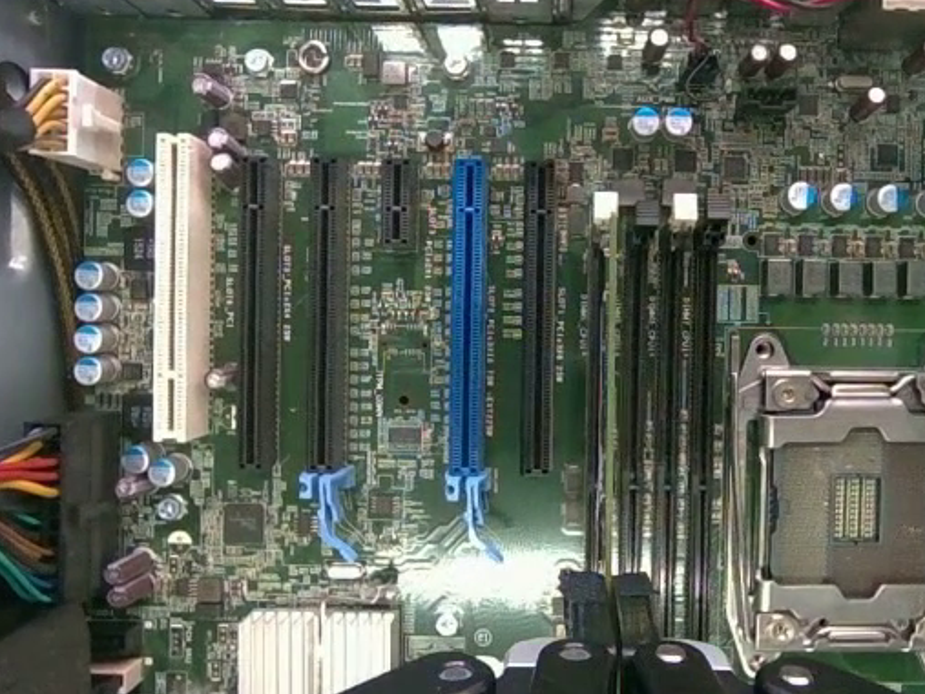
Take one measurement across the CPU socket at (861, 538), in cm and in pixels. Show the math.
Actual size ≈ 8.3 cm
Endpoints: (859, 649), (865, 370)
Size in pixels = √((865 − 859)² + (649 − 370)²) = 279 px
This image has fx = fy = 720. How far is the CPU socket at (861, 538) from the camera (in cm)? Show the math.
Depth = focal length × actual size / size in pixels = 720 × 8.3 / 279 = 21.4 cm
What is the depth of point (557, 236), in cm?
21.3
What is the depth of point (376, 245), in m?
0.21
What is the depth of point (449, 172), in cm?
21.3
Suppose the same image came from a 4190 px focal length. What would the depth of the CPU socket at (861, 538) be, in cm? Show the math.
Depth = focal length × actual size / size in pixels = 4190 × 8.3 / 279 = 124.6 cm
